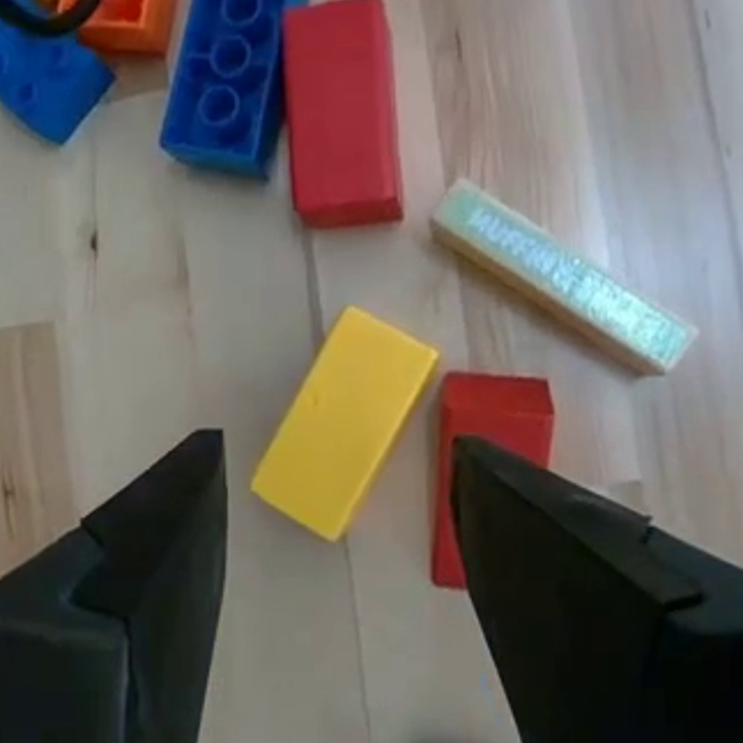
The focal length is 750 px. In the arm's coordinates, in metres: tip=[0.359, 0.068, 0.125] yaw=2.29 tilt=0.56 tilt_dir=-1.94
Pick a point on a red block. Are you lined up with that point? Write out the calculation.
Red block: pixel (498, 408)
Where the gripper would land: (419, 447)
Offset right in the image ~ 0.023 m
Offset up in the image ~ 0.011 m
Image right, in the arm's axes = (cos(yaw), sin(yaw)) = (cos(2.29), sin(2.29)) = (-0.659, 0.752)
Image up, in the arm's axes = (-sin(yaw), cos(yaw)) = (-0.752, -0.659)
Move = offset right * image right + offset up * image up = 0.023 * (-0.659, 0.752) + 0.011 * (-0.752, -0.659) = (-0.023, 0.010) m
Goal = tip + move = (0.359, 0.068) + (-0.023, 0.010) = (0.336, 0.078) m
Distance to move = sqrt((-0.023)**2 + 0.010**2) = 0.025 m
Lined up (within 0.02 m)? 0.025 >= 0.02, so no
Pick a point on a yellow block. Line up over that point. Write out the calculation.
Yellow block: pixel (346, 422)
Where the gripper would land: (419, 447)
Offset right in the image ~ -0.016 m
Offset up in the image ~ 0.007 m
Image right, in the arm's axes = (cos(yaw), sin(yaw)) = (cos(2.29), sin(2.29)) = (-0.659, 0.752)
Image up, in the arm's axes = (-sin(yaw), cos(yaw)) = (-0.752, -0.659)
Move = offset right * image right + offset up * image up = -0.016 * (-0.659, 0.752) + 0.007 * (-0.752, -0.659) = (0.005, -0.017) m
Goal = tip + move = (0.359, 0.068) + (0.005, -0.017) = (0.364, 0.051) m
Distance to move = sqrt(0.005**2 + (-0.017)**2) = 0.018 m
Already lined up (within 0.02 m)? 0.018 < 0.02, so yes
